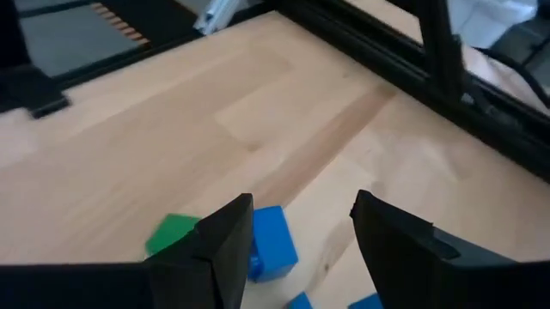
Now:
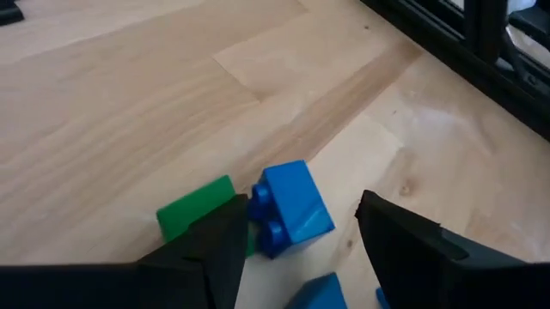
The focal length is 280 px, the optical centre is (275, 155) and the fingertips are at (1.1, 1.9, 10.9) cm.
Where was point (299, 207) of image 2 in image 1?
[273, 244]
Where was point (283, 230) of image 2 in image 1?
[259, 260]
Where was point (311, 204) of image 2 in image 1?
[283, 242]
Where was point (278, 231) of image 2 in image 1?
[256, 261]
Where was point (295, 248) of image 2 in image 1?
[273, 275]
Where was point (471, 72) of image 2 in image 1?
[441, 107]
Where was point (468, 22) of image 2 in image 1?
[431, 60]
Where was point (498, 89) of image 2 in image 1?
[466, 121]
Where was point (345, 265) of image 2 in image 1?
[321, 286]
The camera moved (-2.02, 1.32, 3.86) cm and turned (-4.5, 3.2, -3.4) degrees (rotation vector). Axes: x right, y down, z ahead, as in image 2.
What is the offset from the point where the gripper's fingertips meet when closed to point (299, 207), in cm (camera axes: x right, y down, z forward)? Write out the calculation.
Same point in image 1: (273, 244)
Lens distortion: small
Corrected for the turn = (273, 244) rotated by (4.5, -3.2, 3.4) degrees = (253, 220)
Disparity in x = 253 - 299 = -46 px
Pixels from centre = 253 - 275 = -22 px
Depth = (focal length · move right - pixels from centre · move ahead) / disparity = (280 · (-2.02) - (-22) · 3.86) / (-46) = (-565.6 - (-84.92)) / (-46) = -480.68 / (-46) = 10.4 cm
Right of the camera = (x - centre x) · depth / focal length = (299 - 275) · 10.4 / 280 = 0.9 cm
Down from the camera = (y - centre y) · depth / focal length = (207 - 155) · 10.4 / 280 = 1.9 cm
From the fingertips = (right, down, depth) - fingertips = (0.9, 1.9, 10.4) - (1.1, 1.9, 10.9) = (-0.2, 0.0, -0.5) cm
Would the fingertips close on that exact spot? yes
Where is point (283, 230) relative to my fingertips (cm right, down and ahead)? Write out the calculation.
Same point in image 1: (259, 260)
Lens distortion: small
Corrected for the turn = (259, 260) rotated by (4.5, -3.2, 3.4) degrees = (238, 235)
Disparity in x = 238 - 283 = -45 px
Pixels from centre = 238 - 275 = -37 px
Depth = (focal length · move right - pixels from centre · move ahead) / disparity = (280 · (-2.02) - (-37) · 3.86) / (-45) = (-565.6 - (-142.82)) / (-45) = -422.78 / (-45) = 9.4 cm
Right of the camera = (x - centre x) · depth / focal length = (283 - 275) · 9.4 / 280 = 0.3 cm
Down from the camera = (y - centre y) · depth / focal length = (230 - 155) · 9.4 / 280 = 2.5 cm
From the fingertips = (right, down, depth) - fingertips = (0.3, 2.5, 9.4) - (1.1, 1.9, 10.9) = (-0.8, 0.6, -1.5) cm
Would the fingertips close on that exact spot? yes
